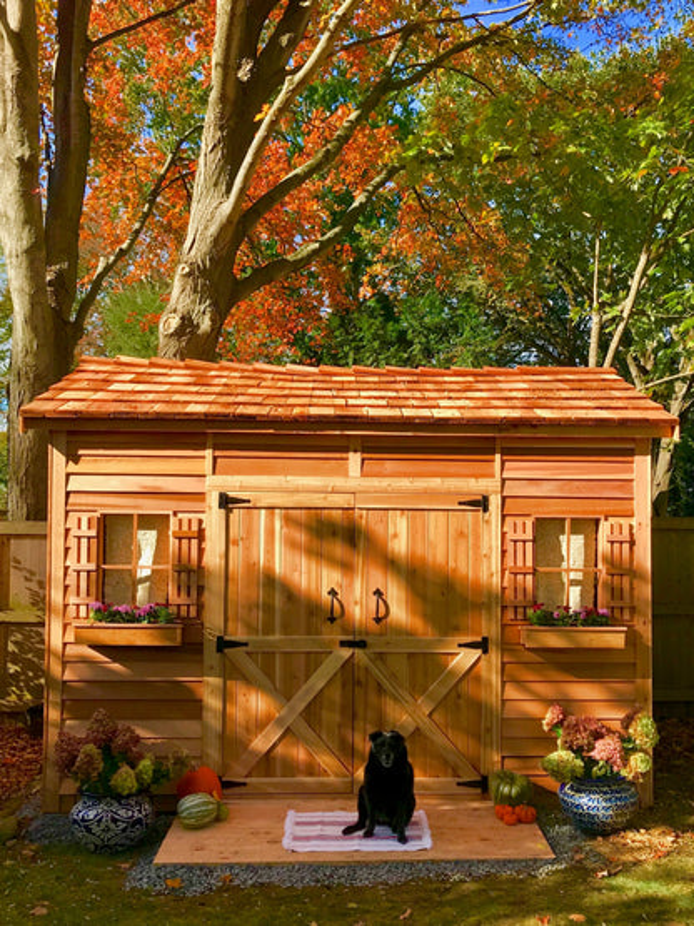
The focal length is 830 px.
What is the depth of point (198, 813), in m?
5.855
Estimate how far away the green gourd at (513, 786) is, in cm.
612.9
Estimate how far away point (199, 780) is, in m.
6.125
